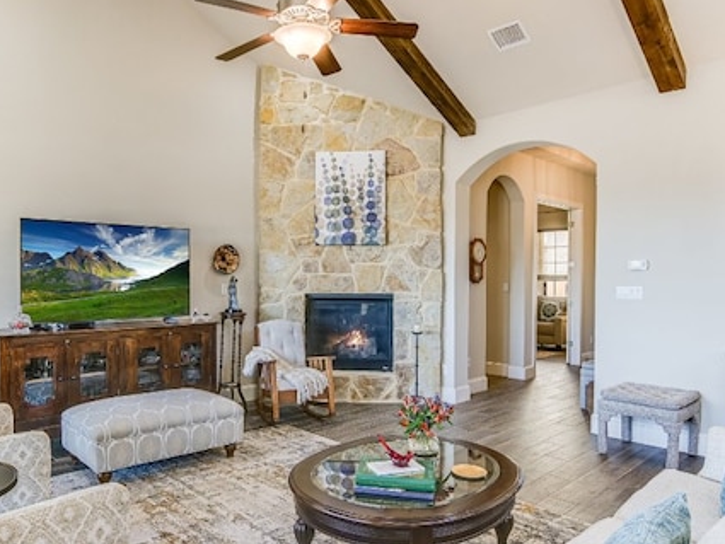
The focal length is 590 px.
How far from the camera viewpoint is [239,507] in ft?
10.7

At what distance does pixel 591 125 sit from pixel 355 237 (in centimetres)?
245

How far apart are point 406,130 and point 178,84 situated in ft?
7.71

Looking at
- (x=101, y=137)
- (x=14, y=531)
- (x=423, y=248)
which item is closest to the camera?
(x=14, y=531)

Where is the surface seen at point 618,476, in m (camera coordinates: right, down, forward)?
(1.68, 1.36, 4.03)

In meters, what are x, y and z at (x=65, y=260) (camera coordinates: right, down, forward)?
(-2.43, -0.10, 4.66)

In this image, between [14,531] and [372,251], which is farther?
[372,251]

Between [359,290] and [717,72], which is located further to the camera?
[359,290]

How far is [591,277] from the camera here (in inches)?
364

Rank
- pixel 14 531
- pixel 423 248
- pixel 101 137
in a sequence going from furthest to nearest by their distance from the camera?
pixel 423 248 > pixel 101 137 > pixel 14 531

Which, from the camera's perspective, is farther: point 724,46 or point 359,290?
point 359,290

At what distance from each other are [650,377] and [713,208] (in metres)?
1.36

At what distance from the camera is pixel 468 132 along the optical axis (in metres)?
5.95

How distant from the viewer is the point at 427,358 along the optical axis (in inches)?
246

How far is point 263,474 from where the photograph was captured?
3.79 metres

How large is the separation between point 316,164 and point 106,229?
2.34m

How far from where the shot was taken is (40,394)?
4287mm

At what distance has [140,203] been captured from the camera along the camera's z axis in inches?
213

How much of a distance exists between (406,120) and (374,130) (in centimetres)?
35

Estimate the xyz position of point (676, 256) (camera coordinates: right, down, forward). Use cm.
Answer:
(237, -11, 470)

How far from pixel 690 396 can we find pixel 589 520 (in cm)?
162

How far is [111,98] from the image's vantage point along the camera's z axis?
522cm

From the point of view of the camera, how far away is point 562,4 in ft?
14.4
